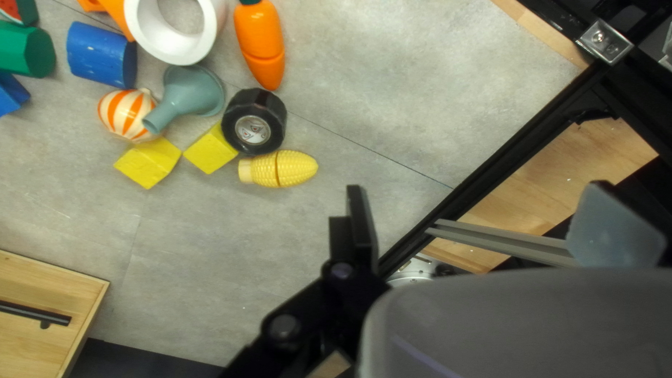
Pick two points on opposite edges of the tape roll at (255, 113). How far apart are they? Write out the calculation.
Real span: about 5.3 cm
Opposite edges: (225, 111), (284, 131)
Apparent span = sqrt((284 - 225)^2 + (131 - 111)^2) = 62 px
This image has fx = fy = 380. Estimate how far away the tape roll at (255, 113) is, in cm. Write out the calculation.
Distance from the camera = focal length * real span / apparent span = 380 * 5.3 / 62 = 32.5 cm
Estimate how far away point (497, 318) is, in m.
0.072
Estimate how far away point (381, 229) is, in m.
0.474
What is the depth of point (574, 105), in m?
0.322
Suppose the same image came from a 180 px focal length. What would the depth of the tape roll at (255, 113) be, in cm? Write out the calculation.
Distance from the camera = focal length * real span / apparent span = 180 * 5.3 / 62 = 15.4 cm
